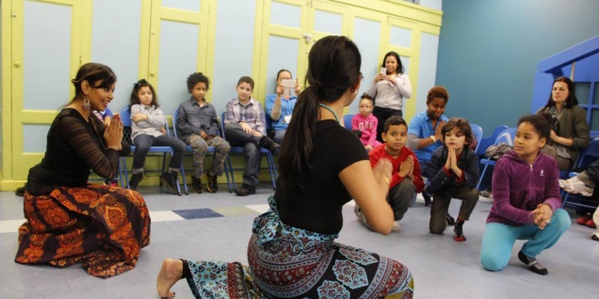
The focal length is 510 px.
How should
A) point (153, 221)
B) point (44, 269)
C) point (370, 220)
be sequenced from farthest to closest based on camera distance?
1. point (153, 221)
2. point (44, 269)
3. point (370, 220)

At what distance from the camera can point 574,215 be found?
4.85 meters

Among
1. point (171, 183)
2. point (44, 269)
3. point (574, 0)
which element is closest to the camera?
point (44, 269)

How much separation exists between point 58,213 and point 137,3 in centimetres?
277

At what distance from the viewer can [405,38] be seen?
6.68 m

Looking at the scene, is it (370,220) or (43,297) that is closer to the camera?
(370,220)

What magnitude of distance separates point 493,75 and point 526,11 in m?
0.84

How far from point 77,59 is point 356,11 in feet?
10.6

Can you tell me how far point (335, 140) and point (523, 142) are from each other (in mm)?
1776

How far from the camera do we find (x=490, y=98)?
6535 mm

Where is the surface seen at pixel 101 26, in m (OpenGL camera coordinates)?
(-1.75, 1.09, -4.52)

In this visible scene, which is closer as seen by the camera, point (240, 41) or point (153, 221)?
point (153, 221)

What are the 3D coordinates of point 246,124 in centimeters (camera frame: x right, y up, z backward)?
(-52, 24, -502)

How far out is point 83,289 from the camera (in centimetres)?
221

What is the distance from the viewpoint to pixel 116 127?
2486 millimetres

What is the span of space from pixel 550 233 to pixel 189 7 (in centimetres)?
371

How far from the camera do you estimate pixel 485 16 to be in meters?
6.62

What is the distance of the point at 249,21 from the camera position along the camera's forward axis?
17.4 ft

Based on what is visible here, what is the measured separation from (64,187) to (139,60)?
2.48 m

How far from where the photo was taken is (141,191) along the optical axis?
459 centimetres

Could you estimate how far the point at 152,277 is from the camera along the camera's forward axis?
240 cm

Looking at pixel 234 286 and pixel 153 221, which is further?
pixel 153 221

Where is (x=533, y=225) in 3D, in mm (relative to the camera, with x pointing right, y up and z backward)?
(1323, -429, -2885)
